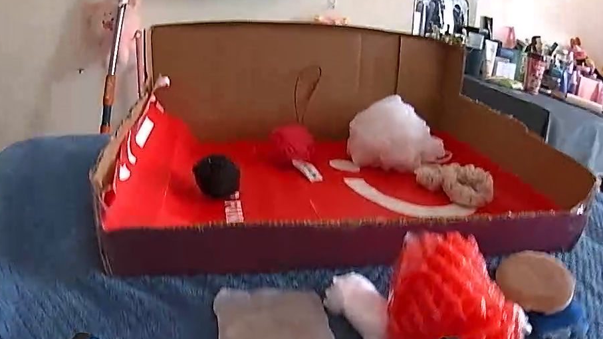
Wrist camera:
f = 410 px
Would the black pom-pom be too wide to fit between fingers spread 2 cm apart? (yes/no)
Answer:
Yes.
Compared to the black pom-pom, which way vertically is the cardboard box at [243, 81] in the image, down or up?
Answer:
Up.
